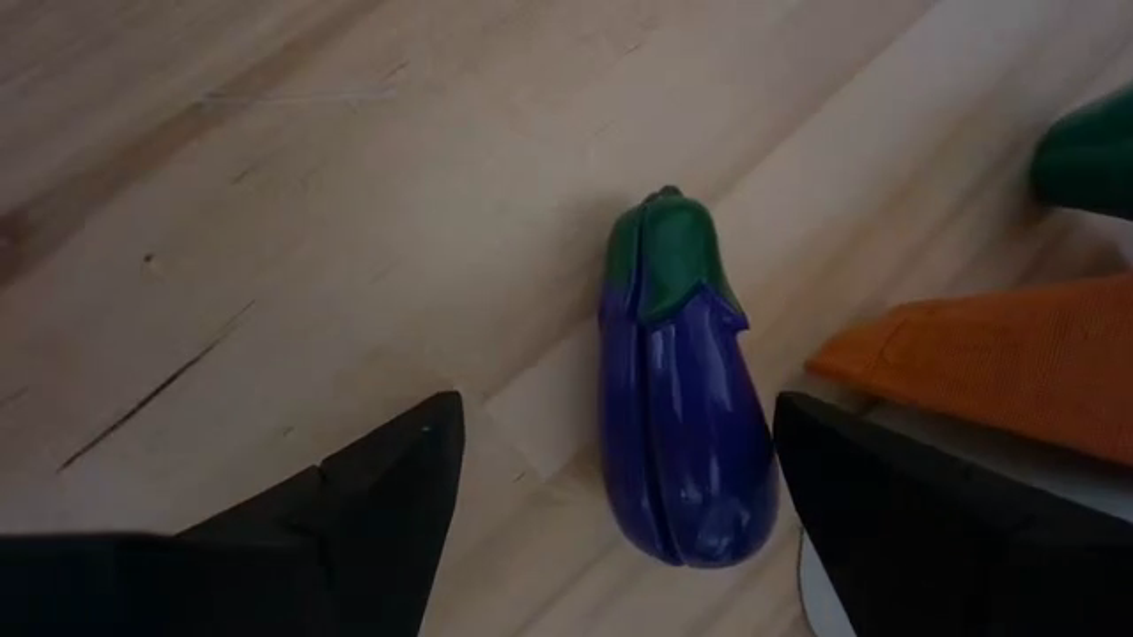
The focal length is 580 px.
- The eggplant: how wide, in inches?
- 1.0 inches
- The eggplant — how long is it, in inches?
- 2.5 inches
